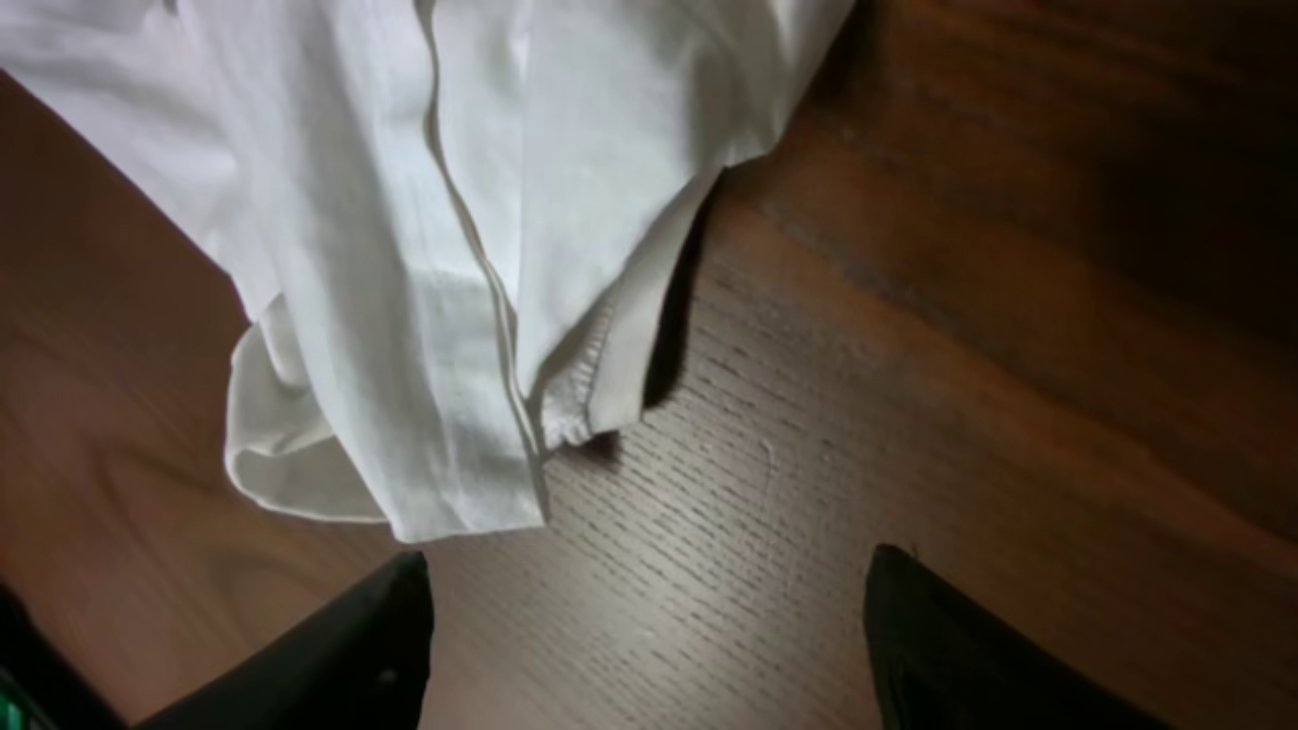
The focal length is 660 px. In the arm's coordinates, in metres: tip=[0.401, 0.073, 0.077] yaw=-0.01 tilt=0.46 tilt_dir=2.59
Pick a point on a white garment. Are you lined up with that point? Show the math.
White garment: pixel (435, 165)
Spot straight below the gripper: (773, 435)
Gap right in the image ~ -0.078 m
Gap up in the image ~ 0.067 m
Image right, in the arm's axes = (cos(yaw), sin(yaw)) = (cos(-0.01), sin(-0.01)) = (1.000, -0.010)
Image up, in the arm's axes = (-sin(yaw), cos(yaw)) = (0.010, 1.000)
Move = gap right * image right + gap up * image up = -0.078 * (1.000, -0.010) + 0.067 * (0.010, 1.000) = (-0.077, 0.068) m
Target = tip + move = (0.401, 0.073) + (-0.077, 0.068) = (0.324, 0.141) m
Length of the move = sqrt((-0.077)**2 + 0.068**2) = 0.103 m
Lined up (within 0.02 m)? 0.103 >= 0.02, so no
